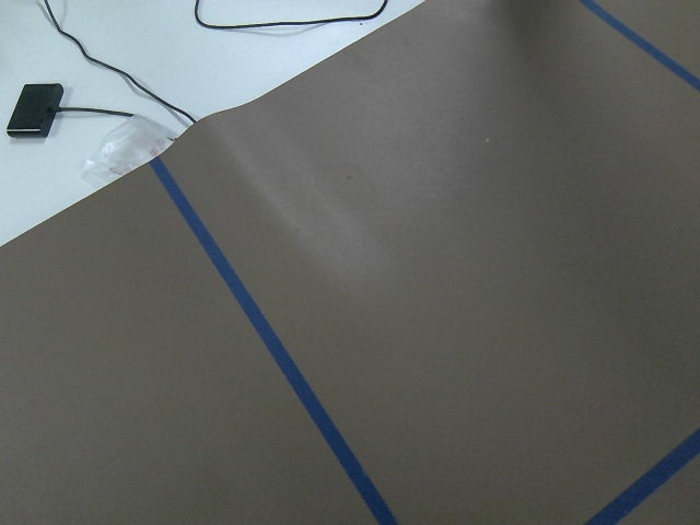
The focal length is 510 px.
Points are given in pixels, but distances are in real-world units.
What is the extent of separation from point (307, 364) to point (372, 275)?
7.9 cm

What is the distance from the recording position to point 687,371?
0.325m

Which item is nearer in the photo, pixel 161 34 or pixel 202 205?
pixel 202 205

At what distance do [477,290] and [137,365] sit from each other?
246 millimetres

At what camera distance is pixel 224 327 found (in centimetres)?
36.4

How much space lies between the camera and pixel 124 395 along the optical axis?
1.151 ft

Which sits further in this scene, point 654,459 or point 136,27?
point 136,27

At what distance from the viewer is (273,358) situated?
0.352 metres

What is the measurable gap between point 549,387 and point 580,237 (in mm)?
113

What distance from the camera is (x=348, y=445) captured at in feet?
1.066

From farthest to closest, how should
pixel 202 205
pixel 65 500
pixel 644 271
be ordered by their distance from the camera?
1. pixel 202 205
2. pixel 644 271
3. pixel 65 500

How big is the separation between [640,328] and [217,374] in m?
0.288

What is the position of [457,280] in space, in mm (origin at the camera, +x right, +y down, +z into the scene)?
(77, 11, 363)

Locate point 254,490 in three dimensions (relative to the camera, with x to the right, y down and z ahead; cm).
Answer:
(-6.0, 14.2, 31.9)

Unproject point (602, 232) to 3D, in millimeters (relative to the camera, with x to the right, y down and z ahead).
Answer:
(183, -23, 368)

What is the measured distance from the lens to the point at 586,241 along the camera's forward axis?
367 millimetres

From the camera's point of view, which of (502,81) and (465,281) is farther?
(502,81)

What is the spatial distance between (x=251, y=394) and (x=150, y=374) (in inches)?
2.93

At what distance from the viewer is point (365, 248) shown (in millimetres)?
379

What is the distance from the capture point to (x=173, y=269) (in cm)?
38.6

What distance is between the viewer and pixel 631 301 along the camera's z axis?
34.6cm

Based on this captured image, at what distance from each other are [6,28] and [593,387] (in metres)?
0.784

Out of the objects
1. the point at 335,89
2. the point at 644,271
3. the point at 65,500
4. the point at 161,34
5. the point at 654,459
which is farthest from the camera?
the point at 161,34
